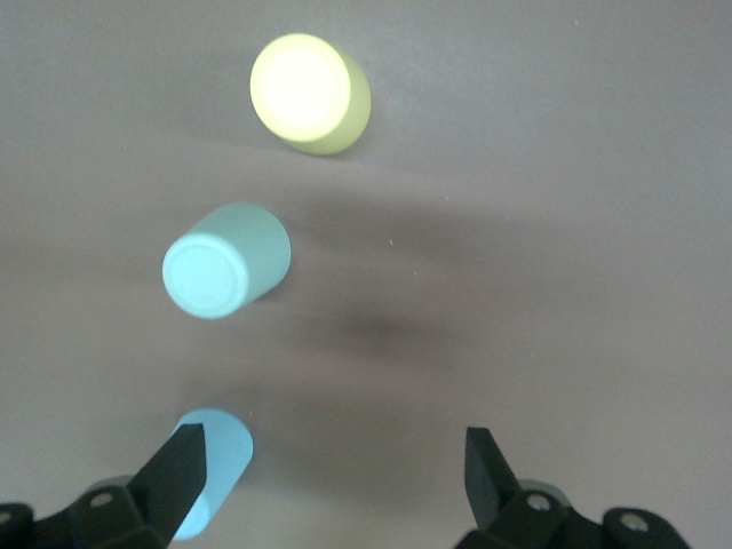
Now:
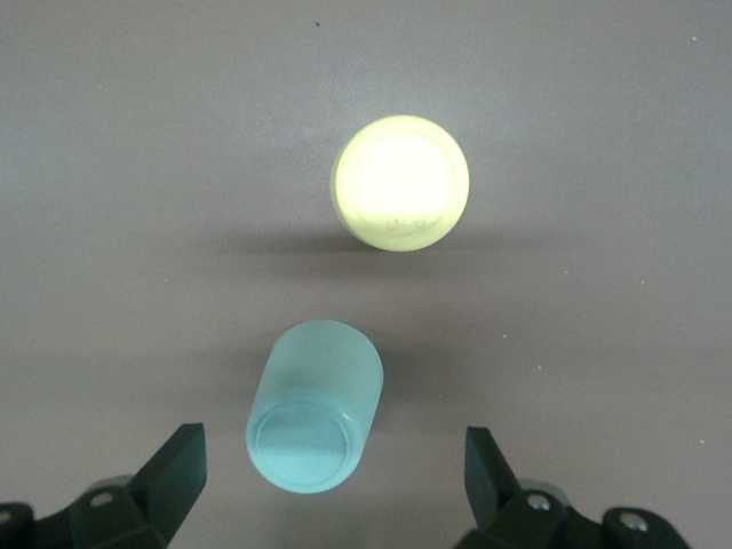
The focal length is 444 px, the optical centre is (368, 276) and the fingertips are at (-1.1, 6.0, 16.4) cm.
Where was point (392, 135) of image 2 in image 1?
[293, 47]
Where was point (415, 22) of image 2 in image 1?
out of view
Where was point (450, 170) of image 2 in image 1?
[335, 82]
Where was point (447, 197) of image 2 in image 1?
[331, 103]
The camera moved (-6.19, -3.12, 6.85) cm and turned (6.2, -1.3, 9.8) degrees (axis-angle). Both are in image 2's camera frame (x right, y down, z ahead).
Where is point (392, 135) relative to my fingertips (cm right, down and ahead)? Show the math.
Match in image 1: (293, 47)
Lens distortion: small
Without the rotation = (293, 47) rotated by (-6.2, 1.3, -9.8) degrees = (275, 120)
Parallax in x = 275 - 392 = -117 px
Pixels from centre = 275 - 368 = -93 px
Depth = (focal length × move right - pixels from centre × move ahead) / parallax = (444 × (-6.19) - (-93) × 6.85) / (-117) = (-2748.36 - (-637.05)) / (-117) = -2111.31 / (-117) = 18.0 cm
Right of the camera = (x - centre x) × depth / focal length = (392 - 368) × 18.0 / 444 = 1.0 cm
Down from the camera = (y - centre y) × depth / focal length = (135 - 276) × 18.0 / 444 = -5.7 cm
Offset = (right, down, depth) - fingertips = (1.0, -5.7, 18.0) - (-1.1, 6.0, 16.4) = (2.1, -11.7, 1.6) cm
If I closed now, would that point be between the fingertips? no
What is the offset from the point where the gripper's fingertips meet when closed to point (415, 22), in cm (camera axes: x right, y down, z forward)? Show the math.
Match in image 1: out of view, so can't triangulate
Depth by eye ≈ 24.7 cm
Right of the camera ≈ 2.6 cm
Down from the camera ≈ -14.3 cm
Offset = (right, down, depth) - fingertips = (2.6, -14.3, 24.7) - (-1.1, 6.0, 16.4) = (3.7, -20.3, 8.3) cm
If I closed now, would that point be between the fingertips? no
